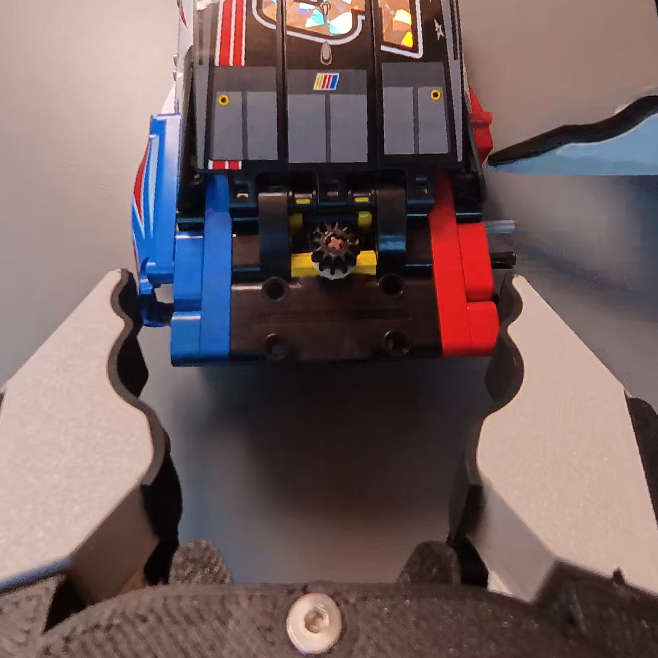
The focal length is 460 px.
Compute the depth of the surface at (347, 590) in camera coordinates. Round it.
6 cm

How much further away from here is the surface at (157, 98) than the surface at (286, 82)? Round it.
7 cm

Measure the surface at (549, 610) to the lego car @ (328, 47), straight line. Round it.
13 cm

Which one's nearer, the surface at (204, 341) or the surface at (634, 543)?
The surface at (634, 543)

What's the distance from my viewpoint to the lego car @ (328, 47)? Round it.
12 cm

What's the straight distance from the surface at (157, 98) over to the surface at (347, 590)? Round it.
20 cm

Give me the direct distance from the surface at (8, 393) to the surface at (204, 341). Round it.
4 cm

